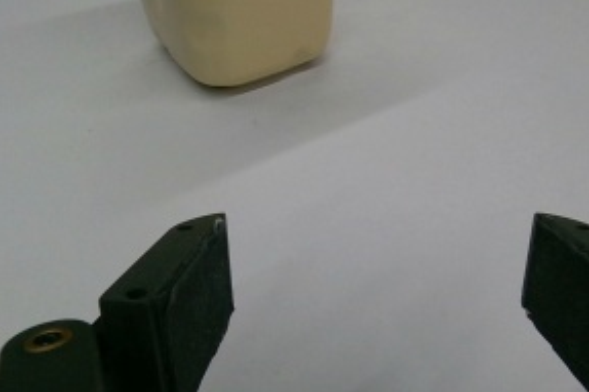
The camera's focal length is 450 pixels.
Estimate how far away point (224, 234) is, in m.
0.104
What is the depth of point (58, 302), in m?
0.154
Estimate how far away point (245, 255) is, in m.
0.172
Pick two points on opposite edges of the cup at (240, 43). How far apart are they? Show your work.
True span ≈ 8.7 cm
Endpoints: (161, 43), (327, 43)
Span in pixels = 327 - 161 = 166 px
